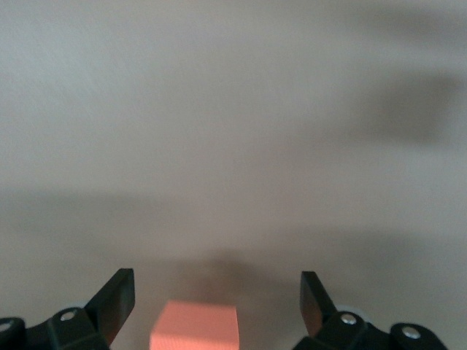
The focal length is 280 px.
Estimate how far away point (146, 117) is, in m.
0.23
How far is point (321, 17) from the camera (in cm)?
22.6
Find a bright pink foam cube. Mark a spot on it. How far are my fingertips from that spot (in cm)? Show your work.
Where the fingertips would meet: at (218, 284), depth ≈ 16.4 cm
Bright pink foam cube: at (187, 326), depth ≈ 20.8 cm
Ahead = object depth − fingertip depth = 20.8 − 16.4 = 4.4 cm
Right of the fingertips ≈ -2.6 cm
Down from the fingertips ≈ 4.8 cm
Total distance = √(ahead² + right² + down²) = √(4.4² + (-2.6)² + 4.8²) = 7.0 cm
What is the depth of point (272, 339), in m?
0.25
